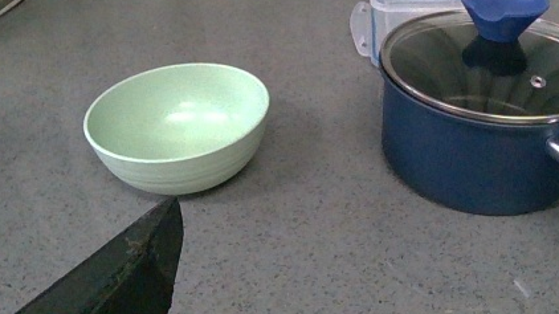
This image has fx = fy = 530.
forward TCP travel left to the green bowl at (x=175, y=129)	29.8 cm
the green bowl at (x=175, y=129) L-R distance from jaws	15.4 cm to the left
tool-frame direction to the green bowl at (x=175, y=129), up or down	down
